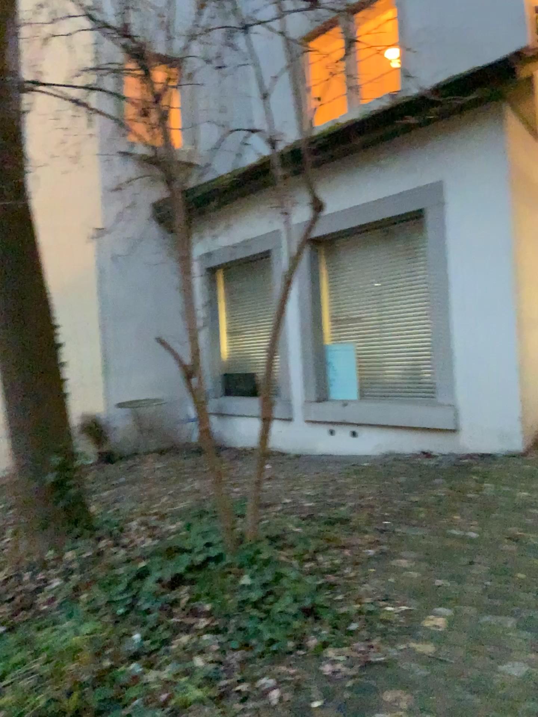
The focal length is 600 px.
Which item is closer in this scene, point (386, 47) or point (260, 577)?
point (386, 47)

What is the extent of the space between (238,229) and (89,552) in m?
2.00

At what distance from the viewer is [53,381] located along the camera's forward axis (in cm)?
338

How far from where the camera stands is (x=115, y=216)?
3.48 meters

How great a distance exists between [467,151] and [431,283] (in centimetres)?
106

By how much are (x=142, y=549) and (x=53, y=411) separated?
966 millimetres

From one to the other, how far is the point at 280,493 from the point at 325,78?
2.71 m

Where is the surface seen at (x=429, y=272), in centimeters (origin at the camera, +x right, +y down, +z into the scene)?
(134, -66, 496)

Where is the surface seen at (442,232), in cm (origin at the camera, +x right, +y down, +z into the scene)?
(140, -95, 478)

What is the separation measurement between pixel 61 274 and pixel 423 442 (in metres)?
3.19

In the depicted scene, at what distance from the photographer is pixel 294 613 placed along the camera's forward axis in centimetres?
250

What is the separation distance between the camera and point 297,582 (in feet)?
8.88

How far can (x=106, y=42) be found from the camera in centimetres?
287

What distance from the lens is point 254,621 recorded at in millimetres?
2449

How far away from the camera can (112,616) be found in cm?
251

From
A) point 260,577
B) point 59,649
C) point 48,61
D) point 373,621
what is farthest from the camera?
point 48,61

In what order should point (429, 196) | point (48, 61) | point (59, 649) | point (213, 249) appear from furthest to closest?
point (429, 196), point (213, 249), point (48, 61), point (59, 649)

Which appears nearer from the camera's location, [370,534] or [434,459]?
[370,534]

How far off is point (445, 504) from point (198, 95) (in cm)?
279

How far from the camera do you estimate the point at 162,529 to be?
332 cm

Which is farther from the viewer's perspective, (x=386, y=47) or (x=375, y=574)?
(x=375, y=574)

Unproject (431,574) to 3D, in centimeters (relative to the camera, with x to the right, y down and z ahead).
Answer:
(77, 105, 279)

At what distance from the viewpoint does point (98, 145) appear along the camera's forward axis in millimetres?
3293
